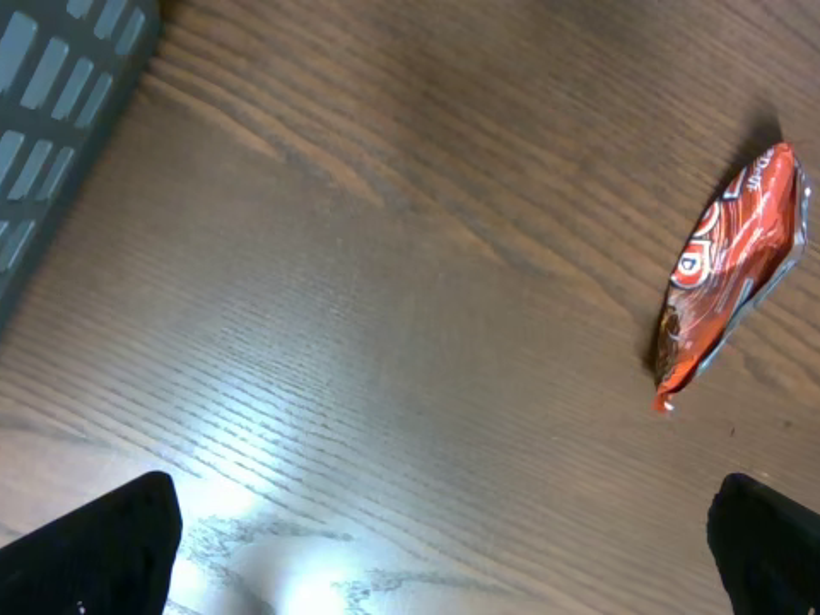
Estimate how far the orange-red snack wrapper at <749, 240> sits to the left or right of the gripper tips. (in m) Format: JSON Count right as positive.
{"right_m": 0.173}
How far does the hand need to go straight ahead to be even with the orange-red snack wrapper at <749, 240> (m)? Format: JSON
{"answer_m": 0.228}
